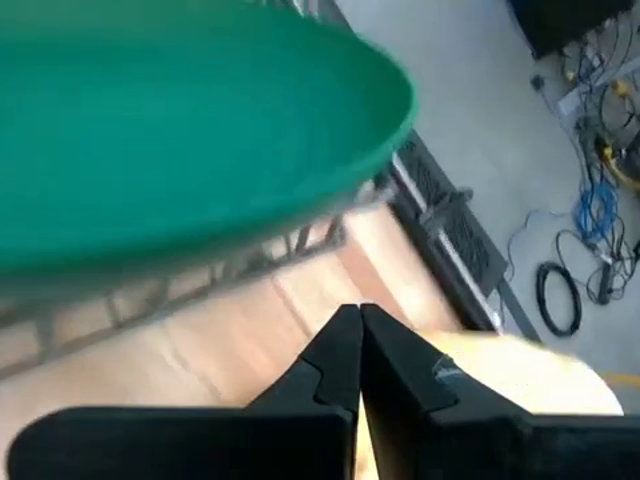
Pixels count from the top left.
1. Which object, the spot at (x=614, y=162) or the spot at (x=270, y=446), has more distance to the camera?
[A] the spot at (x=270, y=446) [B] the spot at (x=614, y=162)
[B]
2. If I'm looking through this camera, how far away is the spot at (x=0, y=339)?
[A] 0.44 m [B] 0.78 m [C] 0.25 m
[C]
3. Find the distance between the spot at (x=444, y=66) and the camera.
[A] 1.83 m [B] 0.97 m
[A]
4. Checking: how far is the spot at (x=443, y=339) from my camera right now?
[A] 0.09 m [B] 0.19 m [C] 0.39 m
[C]
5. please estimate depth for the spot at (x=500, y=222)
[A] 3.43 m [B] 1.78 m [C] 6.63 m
[B]
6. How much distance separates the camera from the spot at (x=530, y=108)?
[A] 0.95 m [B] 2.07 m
[B]
